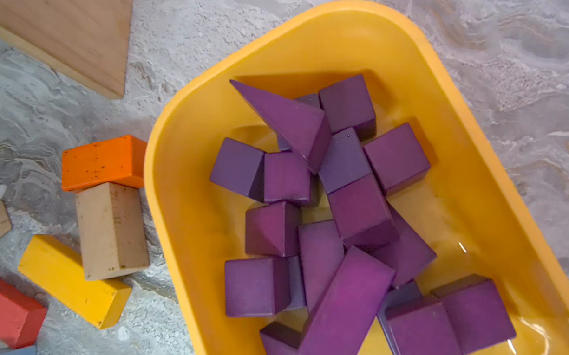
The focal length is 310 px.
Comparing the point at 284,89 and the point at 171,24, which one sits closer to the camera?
the point at 284,89

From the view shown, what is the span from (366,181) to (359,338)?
0.080m

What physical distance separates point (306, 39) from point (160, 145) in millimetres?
98

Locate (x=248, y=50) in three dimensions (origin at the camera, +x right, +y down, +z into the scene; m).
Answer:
(-0.018, -0.063, 0.179)

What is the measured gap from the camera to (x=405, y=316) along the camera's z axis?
0.145 metres

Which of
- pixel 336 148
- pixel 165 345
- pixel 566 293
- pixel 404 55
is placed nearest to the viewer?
pixel 566 293

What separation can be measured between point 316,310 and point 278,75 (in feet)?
0.429

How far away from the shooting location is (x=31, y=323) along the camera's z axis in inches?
10.02

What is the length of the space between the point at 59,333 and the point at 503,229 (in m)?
0.319

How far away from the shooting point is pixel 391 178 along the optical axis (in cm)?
17.5

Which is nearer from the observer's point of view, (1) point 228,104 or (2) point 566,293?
(2) point 566,293

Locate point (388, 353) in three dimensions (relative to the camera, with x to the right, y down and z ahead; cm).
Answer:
(6.5, 10.2, 18.1)

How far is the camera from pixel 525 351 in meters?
0.156

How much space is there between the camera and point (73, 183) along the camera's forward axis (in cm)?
24.4

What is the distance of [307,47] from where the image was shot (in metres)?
0.184

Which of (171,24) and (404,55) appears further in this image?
(171,24)

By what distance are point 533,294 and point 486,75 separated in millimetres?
135

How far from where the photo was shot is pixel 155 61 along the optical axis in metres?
0.283

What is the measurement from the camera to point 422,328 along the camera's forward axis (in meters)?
0.142

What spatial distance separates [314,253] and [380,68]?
11.2 centimetres

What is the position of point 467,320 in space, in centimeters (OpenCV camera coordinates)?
(9.6, 6.9, 14.9)

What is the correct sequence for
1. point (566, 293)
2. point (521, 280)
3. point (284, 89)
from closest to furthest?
1. point (566, 293)
2. point (521, 280)
3. point (284, 89)

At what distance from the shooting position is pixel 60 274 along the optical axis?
0.249 metres
